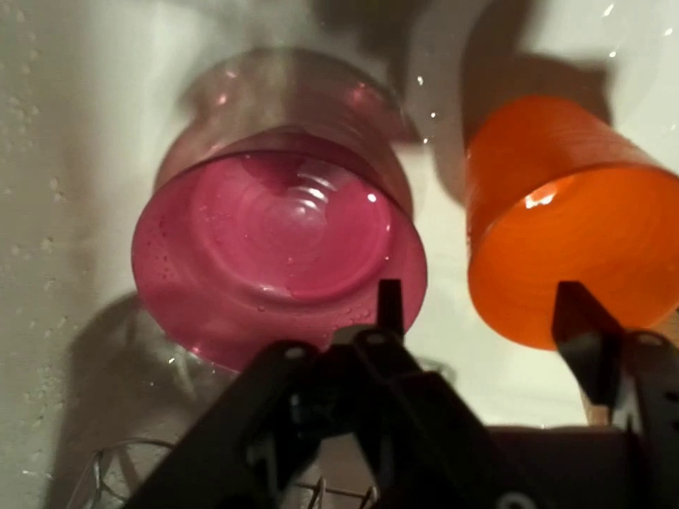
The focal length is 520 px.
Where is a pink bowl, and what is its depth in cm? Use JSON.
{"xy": [273, 237], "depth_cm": 25.2}
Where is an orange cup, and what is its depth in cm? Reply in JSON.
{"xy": [584, 216], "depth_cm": 22.5}
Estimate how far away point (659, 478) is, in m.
0.073
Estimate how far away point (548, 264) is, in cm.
21.4
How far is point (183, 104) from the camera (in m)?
0.212
